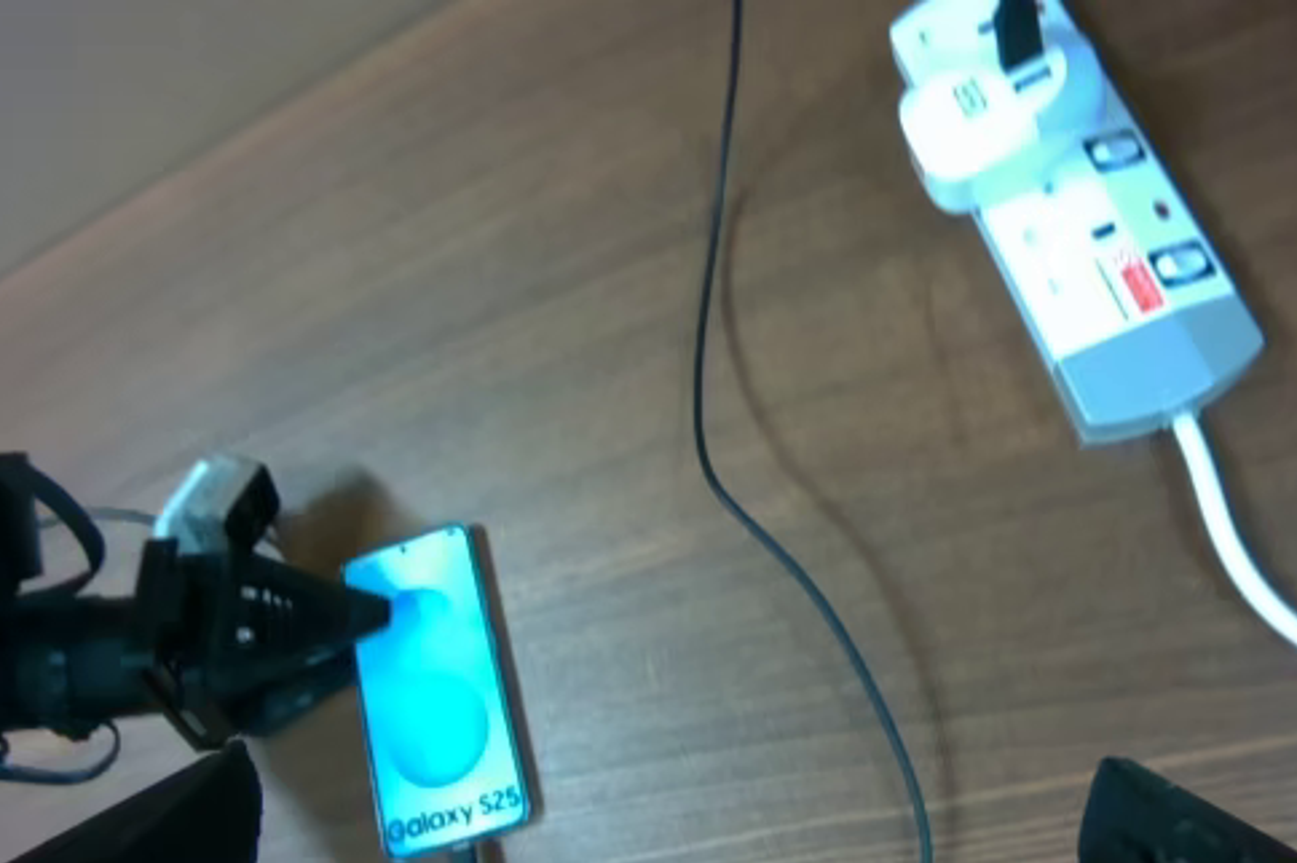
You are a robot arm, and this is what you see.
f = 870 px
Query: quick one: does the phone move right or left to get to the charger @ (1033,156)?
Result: right
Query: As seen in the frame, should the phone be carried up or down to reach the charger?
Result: up
